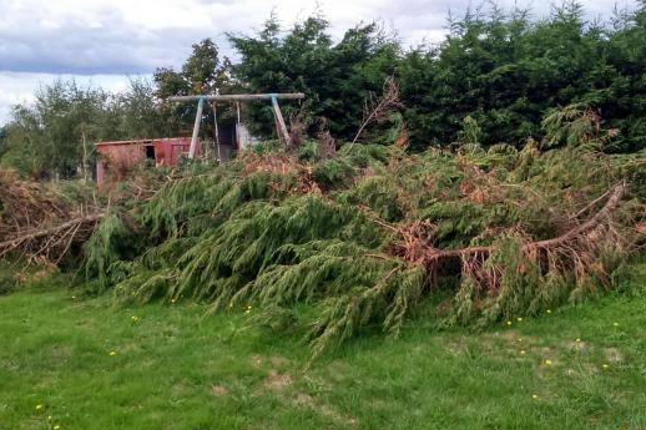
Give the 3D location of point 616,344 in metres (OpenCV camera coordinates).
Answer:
(1.95, 0.86, 4.01)

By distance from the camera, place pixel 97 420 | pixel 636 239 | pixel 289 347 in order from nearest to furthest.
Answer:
pixel 97 420 → pixel 289 347 → pixel 636 239

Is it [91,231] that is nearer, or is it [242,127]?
[91,231]

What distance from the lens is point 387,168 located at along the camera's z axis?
20.5 feet

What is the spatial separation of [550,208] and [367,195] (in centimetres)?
165

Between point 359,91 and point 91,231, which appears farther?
point 359,91

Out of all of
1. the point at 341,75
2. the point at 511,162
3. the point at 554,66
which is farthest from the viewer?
the point at 341,75

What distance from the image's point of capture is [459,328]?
14.8ft

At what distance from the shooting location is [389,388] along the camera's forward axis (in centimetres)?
370

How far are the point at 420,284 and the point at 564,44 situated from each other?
605cm

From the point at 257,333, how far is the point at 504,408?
200 centimetres

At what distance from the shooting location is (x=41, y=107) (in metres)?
23.4

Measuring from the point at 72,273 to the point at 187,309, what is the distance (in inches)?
82.9

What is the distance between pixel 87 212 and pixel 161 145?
496cm

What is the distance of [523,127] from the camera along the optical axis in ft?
29.6

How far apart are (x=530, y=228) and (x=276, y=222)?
88.2 inches

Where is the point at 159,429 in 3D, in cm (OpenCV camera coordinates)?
(-91, 119, 338)

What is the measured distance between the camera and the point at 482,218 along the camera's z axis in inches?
203

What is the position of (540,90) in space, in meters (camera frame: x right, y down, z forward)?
(3.34, -1.91, 9.20)

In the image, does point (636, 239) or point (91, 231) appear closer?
point (636, 239)

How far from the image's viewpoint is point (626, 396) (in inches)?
133

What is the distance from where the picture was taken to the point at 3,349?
4781 millimetres

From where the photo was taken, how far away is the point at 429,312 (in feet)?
15.7
